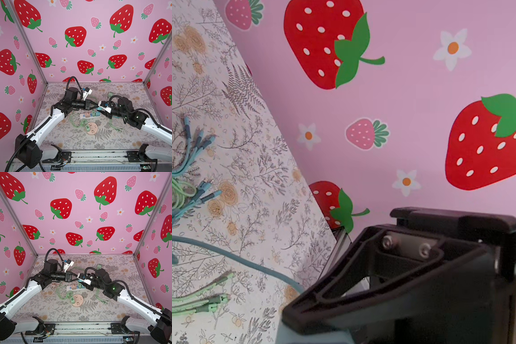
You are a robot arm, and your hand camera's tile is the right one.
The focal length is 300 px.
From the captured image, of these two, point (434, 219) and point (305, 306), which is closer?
point (305, 306)

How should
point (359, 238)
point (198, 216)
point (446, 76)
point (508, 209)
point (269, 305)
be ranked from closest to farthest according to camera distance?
point (359, 238) < point (198, 216) < point (269, 305) < point (446, 76) < point (508, 209)

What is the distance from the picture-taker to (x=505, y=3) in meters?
0.575

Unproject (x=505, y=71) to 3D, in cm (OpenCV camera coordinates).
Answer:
(28.7, -16.1, 60.3)

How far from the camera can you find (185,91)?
18.73 inches

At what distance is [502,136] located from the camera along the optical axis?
635mm

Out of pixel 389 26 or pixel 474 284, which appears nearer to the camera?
pixel 474 284

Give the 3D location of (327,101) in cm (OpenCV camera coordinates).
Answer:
(-4.1, -14.1, 70.6)

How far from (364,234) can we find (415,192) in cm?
58.4

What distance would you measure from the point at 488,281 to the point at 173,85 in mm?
492

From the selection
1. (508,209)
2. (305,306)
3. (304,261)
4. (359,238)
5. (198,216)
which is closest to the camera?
(305,306)

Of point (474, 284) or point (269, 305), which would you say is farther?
point (269, 305)

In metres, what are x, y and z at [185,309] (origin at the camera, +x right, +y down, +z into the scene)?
(-0.196, 0.158, 0.333)

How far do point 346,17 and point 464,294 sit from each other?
2.043ft

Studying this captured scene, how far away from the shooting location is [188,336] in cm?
32.4

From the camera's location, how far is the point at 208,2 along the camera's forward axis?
622mm

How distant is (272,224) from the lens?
542 mm

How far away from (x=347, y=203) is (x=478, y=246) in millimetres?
656

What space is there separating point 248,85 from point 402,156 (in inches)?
14.14

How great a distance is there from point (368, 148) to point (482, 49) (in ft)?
0.881

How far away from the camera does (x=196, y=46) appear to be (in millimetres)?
541

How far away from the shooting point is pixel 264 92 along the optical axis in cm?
73.9

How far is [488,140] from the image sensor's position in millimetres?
644
